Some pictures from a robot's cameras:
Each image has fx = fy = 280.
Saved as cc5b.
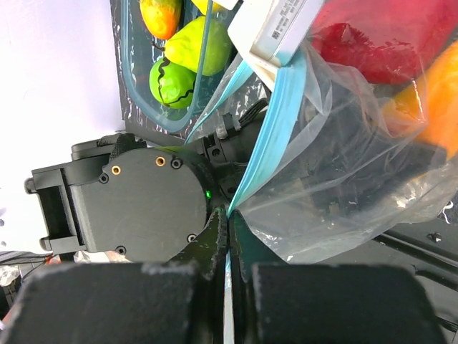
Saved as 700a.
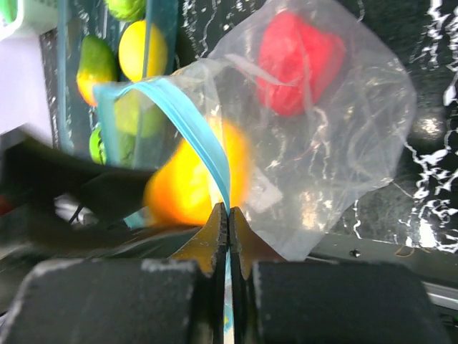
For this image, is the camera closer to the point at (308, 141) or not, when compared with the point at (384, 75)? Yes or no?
No.
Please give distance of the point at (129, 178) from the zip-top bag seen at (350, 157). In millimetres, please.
215 mm.
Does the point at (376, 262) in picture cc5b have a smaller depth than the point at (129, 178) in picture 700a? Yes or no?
No.
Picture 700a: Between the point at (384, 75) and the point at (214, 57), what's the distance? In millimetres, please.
213 mm.
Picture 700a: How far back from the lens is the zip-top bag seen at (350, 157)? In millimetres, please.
288 mm.
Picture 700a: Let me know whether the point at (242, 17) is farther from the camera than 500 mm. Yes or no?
No.
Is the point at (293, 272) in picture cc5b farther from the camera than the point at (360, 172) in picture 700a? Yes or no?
No.
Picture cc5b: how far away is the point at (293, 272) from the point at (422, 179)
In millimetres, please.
274 mm.
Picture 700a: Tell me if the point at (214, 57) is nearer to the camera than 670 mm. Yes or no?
Yes.
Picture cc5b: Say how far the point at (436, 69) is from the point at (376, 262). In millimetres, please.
197 mm.
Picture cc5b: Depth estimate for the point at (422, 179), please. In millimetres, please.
252 mm.
